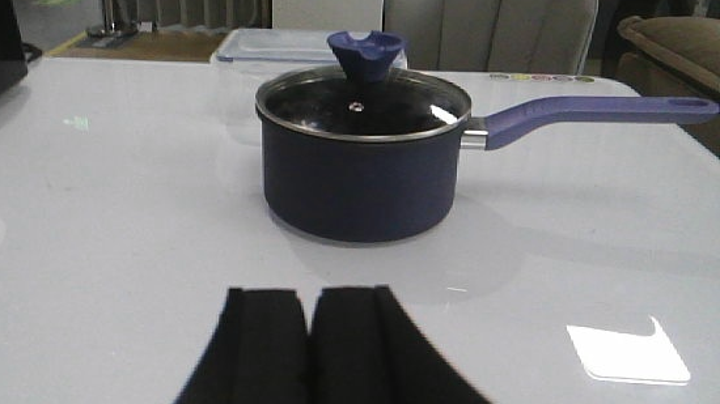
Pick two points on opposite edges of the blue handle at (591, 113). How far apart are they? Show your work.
Actual size: about 16.5 cm
Opposite edges: (486, 127), (705, 99)
Size in the image = sqrt((705 - 486)^2 + (127 - 99)^2) = 221 px
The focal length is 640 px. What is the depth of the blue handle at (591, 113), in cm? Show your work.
Distance = focal length * actual size / size in the image = 640 * 16.5 / 221 = 47.8 cm
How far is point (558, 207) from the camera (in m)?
0.558
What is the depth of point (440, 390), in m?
0.084
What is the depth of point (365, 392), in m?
0.088
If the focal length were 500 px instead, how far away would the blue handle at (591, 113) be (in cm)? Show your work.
Distance = focal length * actual size / size in the image = 500 * 16.5 / 221 = 37.3 cm
